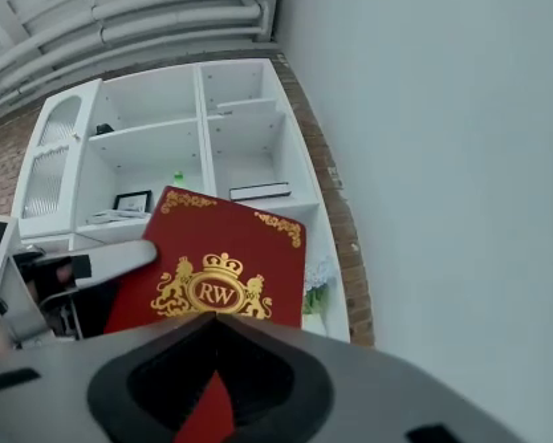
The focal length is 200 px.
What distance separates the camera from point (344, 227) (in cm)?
90.4

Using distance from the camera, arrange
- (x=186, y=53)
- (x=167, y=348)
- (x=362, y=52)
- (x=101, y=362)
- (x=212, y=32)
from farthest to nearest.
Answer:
(x=186, y=53) > (x=212, y=32) > (x=362, y=52) > (x=167, y=348) > (x=101, y=362)

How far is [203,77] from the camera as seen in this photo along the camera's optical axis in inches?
26.49

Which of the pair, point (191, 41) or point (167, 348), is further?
point (191, 41)

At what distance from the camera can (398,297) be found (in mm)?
710

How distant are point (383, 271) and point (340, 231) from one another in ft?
0.785

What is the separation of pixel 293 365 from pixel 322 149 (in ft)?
3.451

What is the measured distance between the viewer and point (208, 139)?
1.763ft

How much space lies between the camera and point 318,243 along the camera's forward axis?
1.930 feet

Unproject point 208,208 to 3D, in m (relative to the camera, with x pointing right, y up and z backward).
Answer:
(-0.071, 0.013, -0.202)

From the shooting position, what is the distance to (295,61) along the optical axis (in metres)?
1.114

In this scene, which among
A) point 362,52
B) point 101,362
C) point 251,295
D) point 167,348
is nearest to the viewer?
point 101,362

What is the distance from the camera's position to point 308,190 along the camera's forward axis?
57.3 cm

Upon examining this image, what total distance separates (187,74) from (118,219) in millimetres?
642

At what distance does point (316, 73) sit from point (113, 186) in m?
1.143

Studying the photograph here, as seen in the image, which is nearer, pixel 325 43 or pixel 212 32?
pixel 325 43

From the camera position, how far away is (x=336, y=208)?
920 millimetres

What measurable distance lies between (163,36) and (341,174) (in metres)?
1.370

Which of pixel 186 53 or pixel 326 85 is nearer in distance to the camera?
pixel 326 85

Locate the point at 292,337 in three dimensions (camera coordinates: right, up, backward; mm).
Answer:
(9, -52, -86)

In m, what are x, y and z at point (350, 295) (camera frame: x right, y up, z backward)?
(0.316, -0.301, -0.828)

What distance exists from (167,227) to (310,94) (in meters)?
1.190

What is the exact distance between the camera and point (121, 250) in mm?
130
